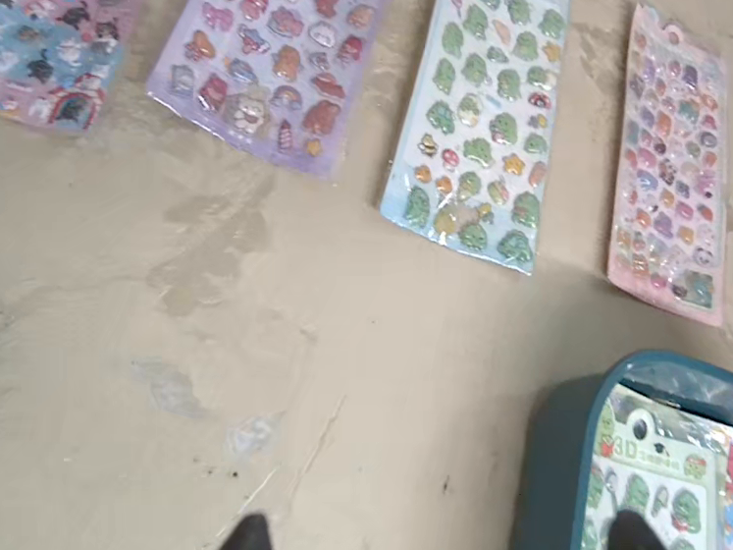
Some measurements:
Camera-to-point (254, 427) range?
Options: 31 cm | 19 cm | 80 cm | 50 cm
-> 31 cm
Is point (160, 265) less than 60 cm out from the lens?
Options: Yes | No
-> Yes
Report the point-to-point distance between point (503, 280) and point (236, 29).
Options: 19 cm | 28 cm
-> 19 cm
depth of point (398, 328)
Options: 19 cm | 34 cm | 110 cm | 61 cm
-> 34 cm
